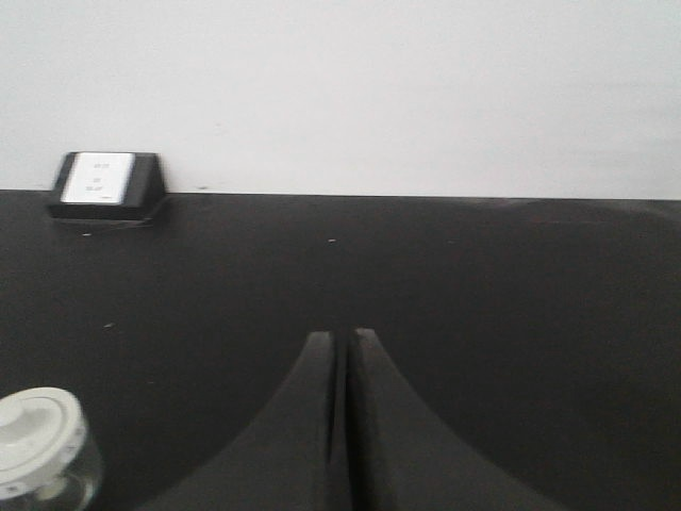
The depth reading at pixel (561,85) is 70.6 centimeters.
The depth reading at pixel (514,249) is 68.1 centimeters.
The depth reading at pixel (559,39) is 67.4 centimeters.
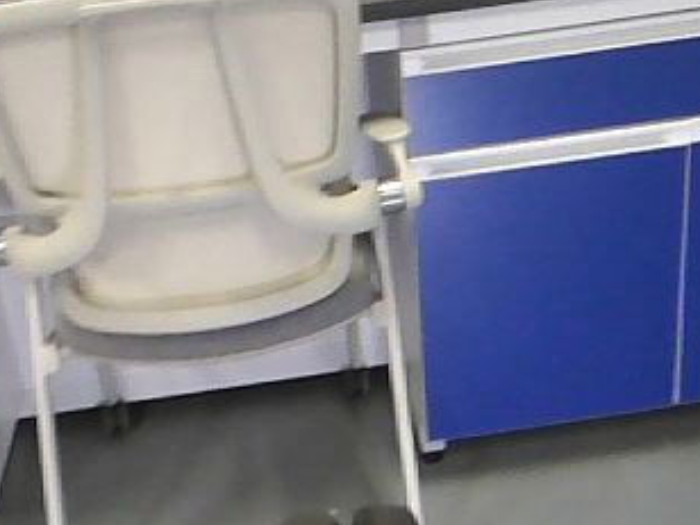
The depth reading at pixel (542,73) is 153.2 centimeters.
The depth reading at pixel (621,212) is 158.2 centimeters.
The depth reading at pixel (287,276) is 137.9 centimeters.
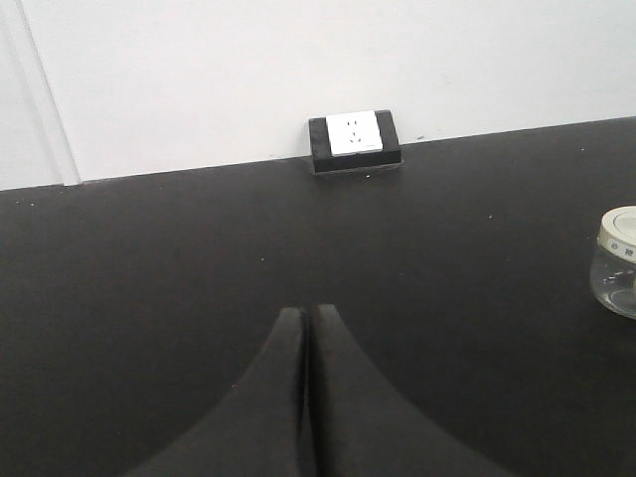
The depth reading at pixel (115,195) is 81.6 centimeters.
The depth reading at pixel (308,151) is 89.6 centimeters.
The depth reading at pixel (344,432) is 6.7 centimeters.
